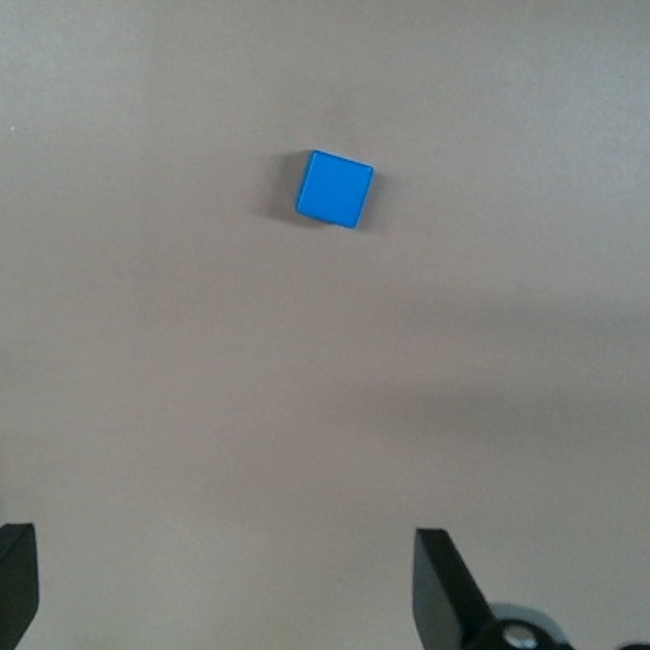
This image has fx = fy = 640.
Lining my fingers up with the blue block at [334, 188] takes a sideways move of 6.0 cm right.
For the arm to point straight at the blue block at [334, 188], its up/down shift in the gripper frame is 11.5 cm up.
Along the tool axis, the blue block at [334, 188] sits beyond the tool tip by 34.9 cm.
